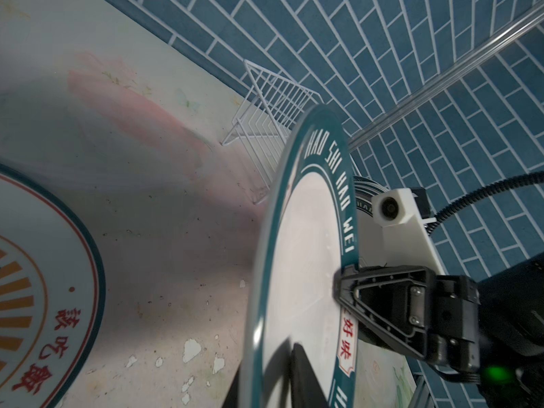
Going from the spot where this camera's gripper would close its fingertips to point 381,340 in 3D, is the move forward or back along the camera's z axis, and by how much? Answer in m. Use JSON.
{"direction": "forward", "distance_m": 0.073}

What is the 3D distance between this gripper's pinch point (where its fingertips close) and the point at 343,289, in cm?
8.9

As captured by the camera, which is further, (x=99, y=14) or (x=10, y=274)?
(x=99, y=14)

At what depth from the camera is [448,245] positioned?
0.64m

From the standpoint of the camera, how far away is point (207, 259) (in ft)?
0.93

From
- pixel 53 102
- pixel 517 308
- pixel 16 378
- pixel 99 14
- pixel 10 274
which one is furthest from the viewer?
pixel 99 14

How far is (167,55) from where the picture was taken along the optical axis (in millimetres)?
407

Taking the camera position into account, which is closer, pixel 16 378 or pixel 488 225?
pixel 16 378

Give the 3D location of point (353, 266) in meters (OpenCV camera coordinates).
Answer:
(0.067, 0.049, 0.187)

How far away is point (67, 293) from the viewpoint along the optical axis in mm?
156

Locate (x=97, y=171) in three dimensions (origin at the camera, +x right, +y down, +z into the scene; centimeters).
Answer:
(-17.8, -3.0, 23.7)

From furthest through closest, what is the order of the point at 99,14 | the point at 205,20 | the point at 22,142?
1. the point at 205,20
2. the point at 99,14
3. the point at 22,142

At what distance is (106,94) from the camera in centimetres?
28.5

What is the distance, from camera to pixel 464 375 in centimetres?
14.2

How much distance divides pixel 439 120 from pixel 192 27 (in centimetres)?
71.2

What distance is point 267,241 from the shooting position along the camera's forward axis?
63 mm

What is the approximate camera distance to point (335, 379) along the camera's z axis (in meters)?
0.15

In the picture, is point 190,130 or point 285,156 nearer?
point 285,156

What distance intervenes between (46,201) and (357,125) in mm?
837

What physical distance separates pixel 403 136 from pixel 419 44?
0.25 m

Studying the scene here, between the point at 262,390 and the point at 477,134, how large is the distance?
85.2cm

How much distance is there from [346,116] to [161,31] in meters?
0.55

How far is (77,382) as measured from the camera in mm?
157

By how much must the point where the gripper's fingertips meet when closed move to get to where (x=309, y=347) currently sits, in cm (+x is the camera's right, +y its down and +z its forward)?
(2.1, 1.5, 2.9)

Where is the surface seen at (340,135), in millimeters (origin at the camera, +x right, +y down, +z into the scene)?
(44, -41, 151)

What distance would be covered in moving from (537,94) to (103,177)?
0.93 m

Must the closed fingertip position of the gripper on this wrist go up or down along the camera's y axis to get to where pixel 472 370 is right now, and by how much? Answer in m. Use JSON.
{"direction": "down", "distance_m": 0.042}
